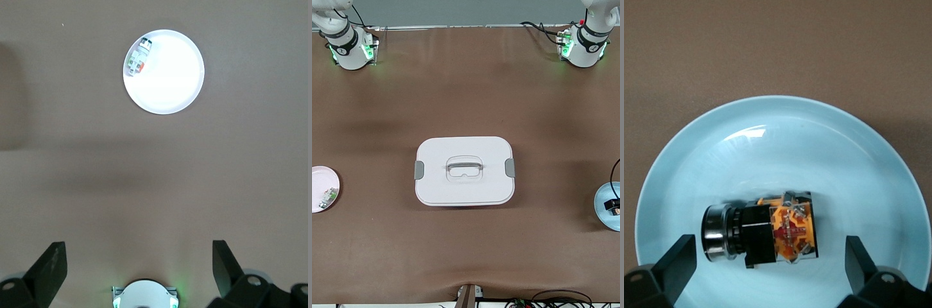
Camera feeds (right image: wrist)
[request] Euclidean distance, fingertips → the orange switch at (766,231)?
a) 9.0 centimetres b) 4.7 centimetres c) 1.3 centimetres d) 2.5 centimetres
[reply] d
